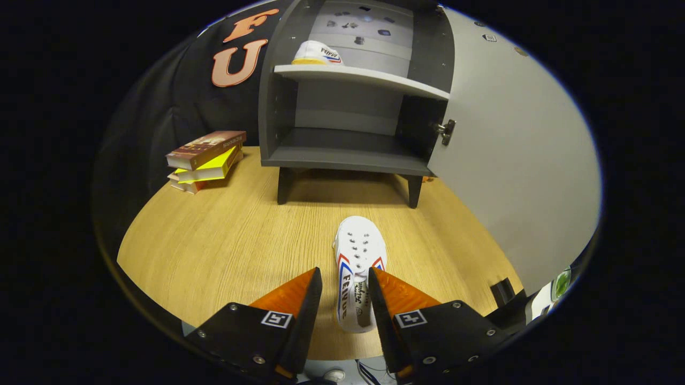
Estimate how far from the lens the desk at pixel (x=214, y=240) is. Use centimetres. 25.1 cm
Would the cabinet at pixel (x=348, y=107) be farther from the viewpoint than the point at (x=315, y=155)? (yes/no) Yes
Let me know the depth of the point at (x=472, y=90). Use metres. 0.175 m
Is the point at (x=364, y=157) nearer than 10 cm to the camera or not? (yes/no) No
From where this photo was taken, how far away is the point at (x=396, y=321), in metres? 0.064 m
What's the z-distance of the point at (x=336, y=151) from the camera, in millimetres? 343 mm
